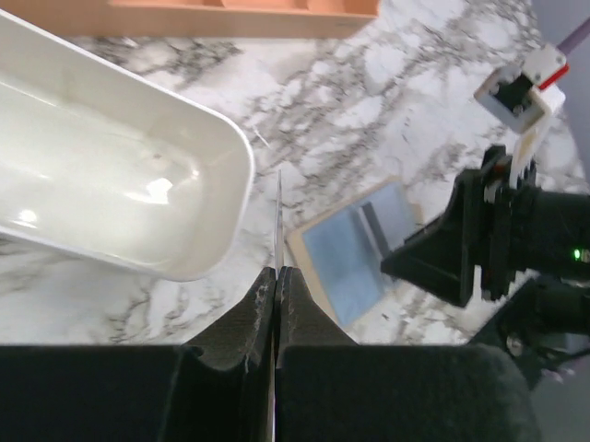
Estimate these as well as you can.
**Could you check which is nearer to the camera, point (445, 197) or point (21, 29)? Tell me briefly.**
Point (21, 29).

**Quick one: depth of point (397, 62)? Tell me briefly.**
44.8 cm from the camera.

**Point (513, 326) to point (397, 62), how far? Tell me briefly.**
35.8 cm or so.

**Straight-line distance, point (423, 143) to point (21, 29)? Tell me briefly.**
Roughly 38.4 cm.

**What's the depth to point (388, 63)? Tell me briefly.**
About 44.1 cm from the camera.

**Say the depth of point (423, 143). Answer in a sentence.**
I'd say 45.7 cm.

